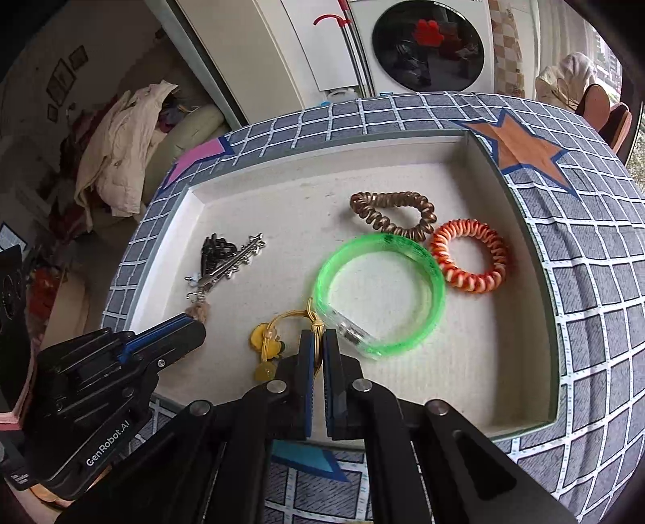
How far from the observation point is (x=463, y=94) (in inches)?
9.32

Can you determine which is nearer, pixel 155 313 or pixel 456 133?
pixel 456 133

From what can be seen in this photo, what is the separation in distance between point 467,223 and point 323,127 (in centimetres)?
22.4

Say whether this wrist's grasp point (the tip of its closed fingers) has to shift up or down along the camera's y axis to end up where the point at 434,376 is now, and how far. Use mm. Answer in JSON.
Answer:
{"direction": "down", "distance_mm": 19}

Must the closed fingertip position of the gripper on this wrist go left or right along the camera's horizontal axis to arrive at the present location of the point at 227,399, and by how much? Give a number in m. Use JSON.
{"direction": "left", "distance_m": 0.061}

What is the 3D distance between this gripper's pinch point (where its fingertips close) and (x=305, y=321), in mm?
28

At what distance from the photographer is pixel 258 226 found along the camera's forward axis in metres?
0.212

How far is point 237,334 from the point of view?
167 millimetres

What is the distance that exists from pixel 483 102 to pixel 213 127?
98.8 centimetres

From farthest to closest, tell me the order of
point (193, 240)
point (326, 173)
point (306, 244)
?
point (193, 240)
point (326, 173)
point (306, 244)

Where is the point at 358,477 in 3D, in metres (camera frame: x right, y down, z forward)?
(0.024, 0.112, 0.102)

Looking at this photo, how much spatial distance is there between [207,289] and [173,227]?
0.093 meters

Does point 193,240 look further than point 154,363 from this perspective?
Yes

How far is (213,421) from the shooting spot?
0.210ft

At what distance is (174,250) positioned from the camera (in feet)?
0.748

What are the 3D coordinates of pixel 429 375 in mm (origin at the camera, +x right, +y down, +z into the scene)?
(62, 55, 118)

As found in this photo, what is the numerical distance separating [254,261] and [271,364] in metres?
0.086

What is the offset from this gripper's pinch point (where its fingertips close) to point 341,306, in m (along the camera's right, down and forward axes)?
(0.015, -0.017, 0.023)

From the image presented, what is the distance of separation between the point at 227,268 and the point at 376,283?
11.6cm

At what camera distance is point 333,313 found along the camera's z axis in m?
0.149

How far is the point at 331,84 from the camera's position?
0.953 metres

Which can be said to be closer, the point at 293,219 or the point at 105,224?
the point at 293,219

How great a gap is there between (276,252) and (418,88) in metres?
1.165

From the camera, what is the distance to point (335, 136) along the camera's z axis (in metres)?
0.255

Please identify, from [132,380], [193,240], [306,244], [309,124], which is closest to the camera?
[132,380]

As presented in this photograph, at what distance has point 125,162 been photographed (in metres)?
0.690

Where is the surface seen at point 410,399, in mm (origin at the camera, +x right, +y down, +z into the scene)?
(52, 67, 115)
